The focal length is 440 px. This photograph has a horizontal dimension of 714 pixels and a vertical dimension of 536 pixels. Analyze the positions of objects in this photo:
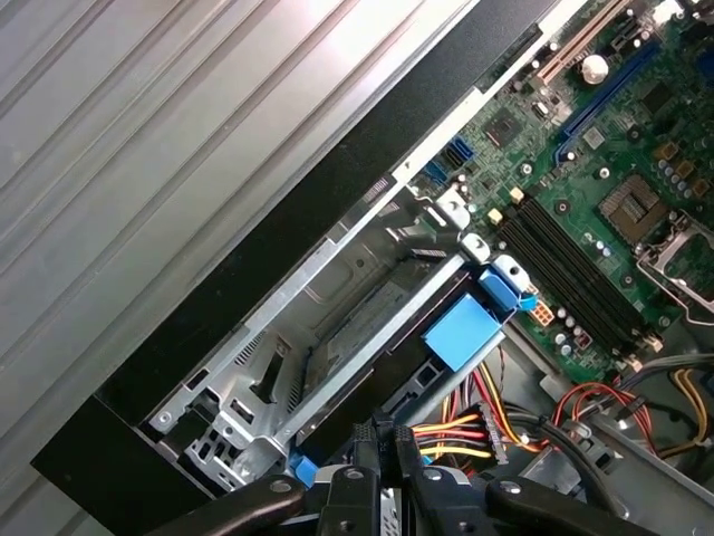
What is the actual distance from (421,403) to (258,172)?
0.691 feet

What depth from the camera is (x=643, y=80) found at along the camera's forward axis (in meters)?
0.314

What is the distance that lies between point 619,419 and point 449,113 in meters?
0.255

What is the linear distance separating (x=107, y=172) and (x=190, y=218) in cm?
6.6

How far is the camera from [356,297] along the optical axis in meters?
0.328

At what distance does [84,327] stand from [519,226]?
0.324 meters

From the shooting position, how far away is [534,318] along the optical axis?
1.034 feet

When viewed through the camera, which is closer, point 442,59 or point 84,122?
point 442,59

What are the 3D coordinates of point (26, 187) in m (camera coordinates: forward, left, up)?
(0.311, 0.236, 0.062)

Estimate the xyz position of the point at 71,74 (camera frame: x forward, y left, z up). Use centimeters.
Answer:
(30.6, 20.0, 14.0)

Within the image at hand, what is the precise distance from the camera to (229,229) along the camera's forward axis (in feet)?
1.058

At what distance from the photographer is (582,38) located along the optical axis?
29.9 cm

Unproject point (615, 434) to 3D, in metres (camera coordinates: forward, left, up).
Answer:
(0.287, -0.170, -0.106)

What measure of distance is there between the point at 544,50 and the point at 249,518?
0.333 m

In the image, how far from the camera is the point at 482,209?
1.029 ft

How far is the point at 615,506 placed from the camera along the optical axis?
0.244 meters

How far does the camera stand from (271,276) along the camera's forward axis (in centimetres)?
15.3

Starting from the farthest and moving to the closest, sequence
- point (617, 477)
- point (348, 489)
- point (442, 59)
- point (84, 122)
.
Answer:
point (84, 122)
point (617, 477)
point (442, 59)
point (348, 489)

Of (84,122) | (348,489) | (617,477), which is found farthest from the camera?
(84,122)

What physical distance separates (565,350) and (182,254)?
0.288m

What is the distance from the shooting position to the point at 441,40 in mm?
151

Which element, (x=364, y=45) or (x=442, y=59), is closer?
(x=442, y=59)
